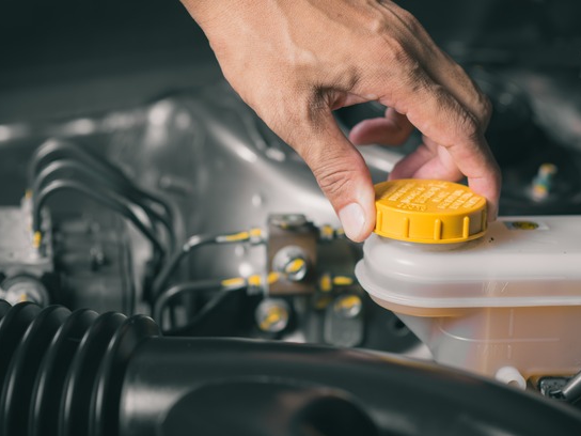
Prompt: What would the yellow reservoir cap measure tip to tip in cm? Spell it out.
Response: Five centimetres.

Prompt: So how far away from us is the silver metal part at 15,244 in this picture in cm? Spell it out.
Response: Sixty-seven centimetres.

